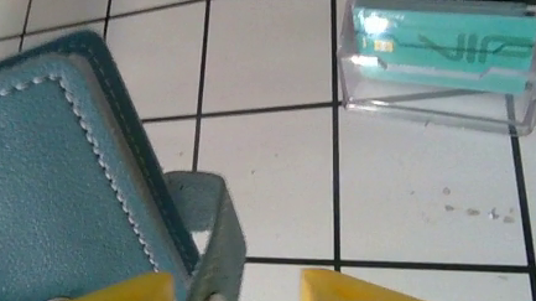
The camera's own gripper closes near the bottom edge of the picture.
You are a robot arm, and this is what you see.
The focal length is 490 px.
**How far left or right of the fingertips is the tray at x=457, y=0? Use a full sentence.**
To line the gripper up with the tray at x=457, y=0, it needs to move 11.8 centimeters to the right.

**In the approach direction, what's the distance between the fingertips and the tray at x=457, y=0? Use a full sentence.**
Only counting the approach direction, the tray at x=457, y=0 is forward of the fingertip plane by 18.5 centimeters.

**In the wrist cam view, is the tray at x=457, y=0 up or down from where the gripper points, and by how much? Use a full sentence.**
Seen from the wrist camera, the tray at x=457, y=0 sits off the gripper axis vertically, at 1.4 centimeters up.

